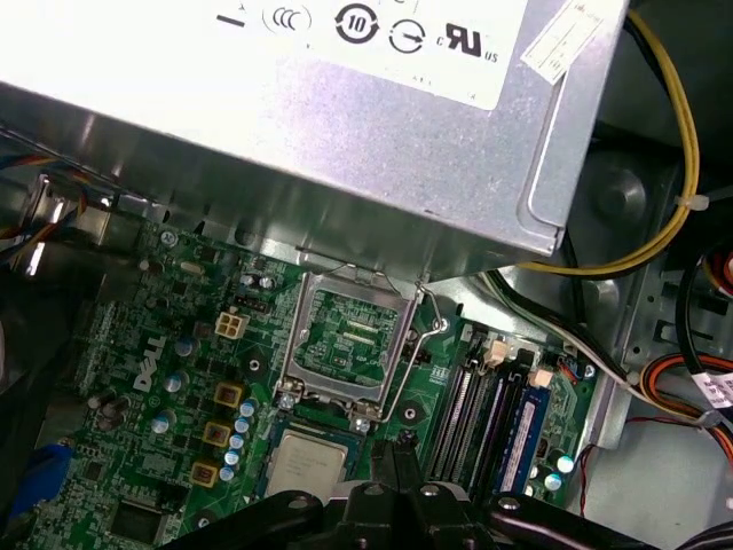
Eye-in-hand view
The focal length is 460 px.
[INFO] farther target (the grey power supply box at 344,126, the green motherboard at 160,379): The green motherboard
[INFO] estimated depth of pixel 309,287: 20 centimeters
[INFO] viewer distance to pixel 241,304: 20 centimeters
